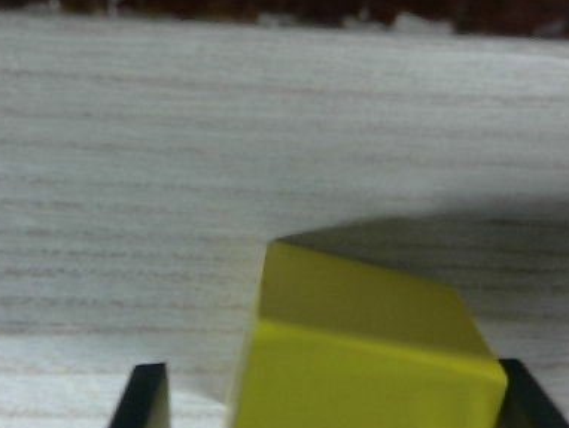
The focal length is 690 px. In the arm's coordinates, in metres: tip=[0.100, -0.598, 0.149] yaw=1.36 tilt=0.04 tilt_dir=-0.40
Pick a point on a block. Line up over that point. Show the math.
Block: at (364, 385)
Where the gripper would land: (324, 390)
Gap right in the image ~ 0.006 m
Gap up in the image ~ 0.017 m
Image right, in the arm's axes = (cos(yaw), sin(yaw)) = (cos(1.36), sin(1.36)) = (0.209, 0.978)
Image up, in the arm's axes = (-sin(yaw), cos(yaw)) = (-0.978, 0.209)
Move = gap right * image right + gap up * image up = 0.006 * (0.209, 0.978) + 0.017 * (-0.978, 0.209) = (-0.015, 0.009) m
Target = tip + move = (0.100, -0.598) + (-0.015, 0.009) = (0.085, -0.589) m
Distance to move = sqrt((-0.015)**2 + 0.009**2) = 0.017 m
Lined up before the move (within 0.02 m)? 0.017 < 0.02, so yes
